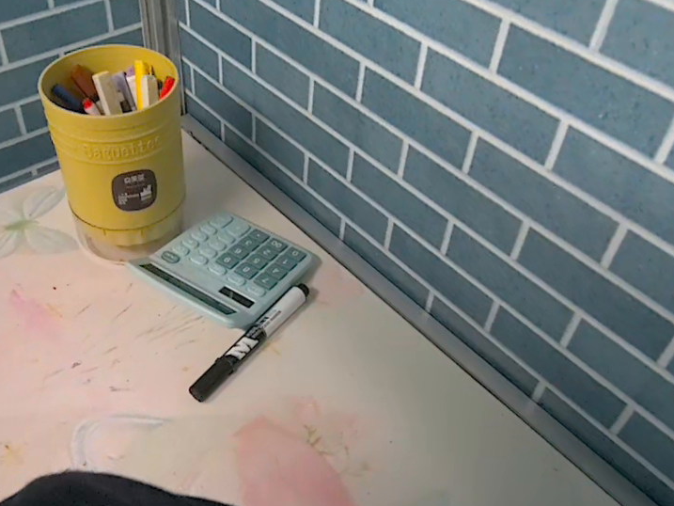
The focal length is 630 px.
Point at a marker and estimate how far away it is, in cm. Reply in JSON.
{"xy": [289, 305], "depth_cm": 58.1}
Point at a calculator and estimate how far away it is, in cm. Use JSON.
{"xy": [226, 265], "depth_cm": 59.8}
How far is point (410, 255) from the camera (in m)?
0.59
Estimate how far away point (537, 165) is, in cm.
44.8
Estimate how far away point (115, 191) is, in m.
0.55
